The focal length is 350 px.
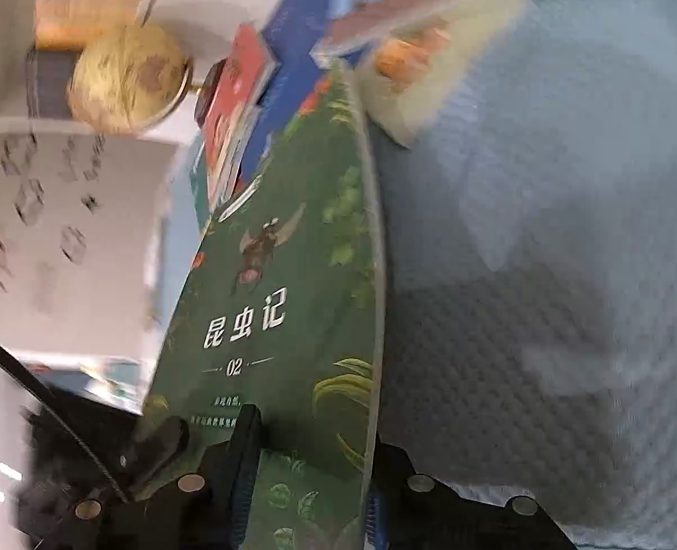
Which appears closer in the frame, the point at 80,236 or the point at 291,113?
the point at 291,113

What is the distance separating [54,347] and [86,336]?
19.2 centimetres

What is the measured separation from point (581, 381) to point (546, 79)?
3.70 inches

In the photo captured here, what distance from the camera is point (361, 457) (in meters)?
0.084

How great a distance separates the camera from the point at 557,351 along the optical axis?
8.1cm

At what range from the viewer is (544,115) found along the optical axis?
0.294 feet

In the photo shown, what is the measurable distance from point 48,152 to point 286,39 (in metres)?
2.095

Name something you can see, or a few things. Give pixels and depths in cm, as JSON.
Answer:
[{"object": "globe", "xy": [128, 78], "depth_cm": 38.0}]

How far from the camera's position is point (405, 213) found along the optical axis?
0.446 ft

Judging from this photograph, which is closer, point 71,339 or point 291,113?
point 291,113

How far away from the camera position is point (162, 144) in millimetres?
1889

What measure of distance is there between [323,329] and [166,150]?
2.225 m

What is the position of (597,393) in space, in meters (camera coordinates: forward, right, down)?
(0.069, 0.069, 0.027)

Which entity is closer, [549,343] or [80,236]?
[549,343]

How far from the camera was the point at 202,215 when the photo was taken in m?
0.383

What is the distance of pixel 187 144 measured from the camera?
672mm

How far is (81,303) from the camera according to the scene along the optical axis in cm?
144.0

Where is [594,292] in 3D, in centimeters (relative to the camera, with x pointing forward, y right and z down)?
(7.5, 6.9, 0.1)
